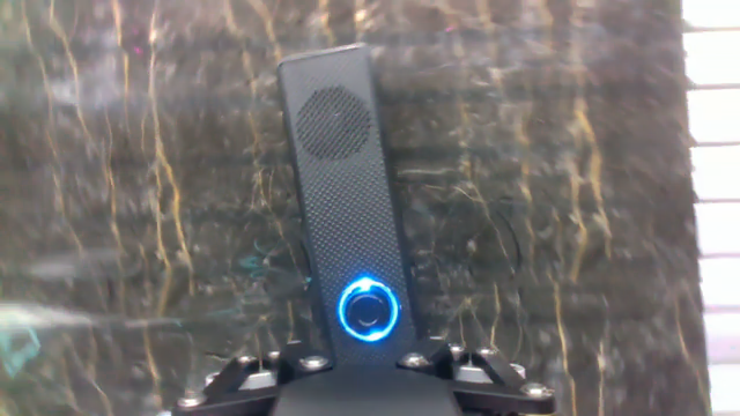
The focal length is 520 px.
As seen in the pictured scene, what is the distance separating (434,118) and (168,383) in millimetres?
269

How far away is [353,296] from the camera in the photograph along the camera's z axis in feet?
1.019

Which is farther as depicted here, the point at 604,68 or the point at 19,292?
the point at 19,292

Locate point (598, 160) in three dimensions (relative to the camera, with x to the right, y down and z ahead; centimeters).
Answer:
(15.3, -3.0, 35.7)

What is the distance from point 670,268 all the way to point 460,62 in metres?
0.201

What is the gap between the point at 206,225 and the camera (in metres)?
0.373

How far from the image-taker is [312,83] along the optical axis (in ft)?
1.025

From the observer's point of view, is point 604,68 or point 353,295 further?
point 604,68

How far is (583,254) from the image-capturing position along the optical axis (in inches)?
14.22

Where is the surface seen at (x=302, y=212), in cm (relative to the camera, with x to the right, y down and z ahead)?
(-4.3, 0.5, 31.6)

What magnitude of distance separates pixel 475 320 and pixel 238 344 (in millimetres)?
170

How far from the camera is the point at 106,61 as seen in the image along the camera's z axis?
1.216 ft

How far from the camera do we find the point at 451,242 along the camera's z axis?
1.200 ft

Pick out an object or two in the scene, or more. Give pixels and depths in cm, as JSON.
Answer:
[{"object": "speaker", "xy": [342, 191], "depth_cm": 31.2}, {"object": "knob", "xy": [370, 309], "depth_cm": 30.9}]

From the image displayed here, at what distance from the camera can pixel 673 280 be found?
1.179ft

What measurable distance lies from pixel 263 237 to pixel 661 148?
0.281 meters

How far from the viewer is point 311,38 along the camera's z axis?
36.3cm

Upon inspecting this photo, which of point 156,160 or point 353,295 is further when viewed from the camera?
point 156,160
